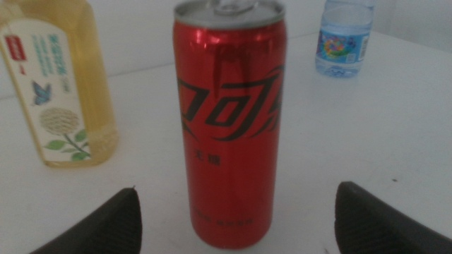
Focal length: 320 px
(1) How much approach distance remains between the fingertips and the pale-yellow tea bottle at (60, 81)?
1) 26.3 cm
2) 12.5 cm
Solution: 2
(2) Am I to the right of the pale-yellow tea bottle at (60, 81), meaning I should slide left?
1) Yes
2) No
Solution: 1
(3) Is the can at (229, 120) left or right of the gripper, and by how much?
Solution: 0.3 cm to the left.
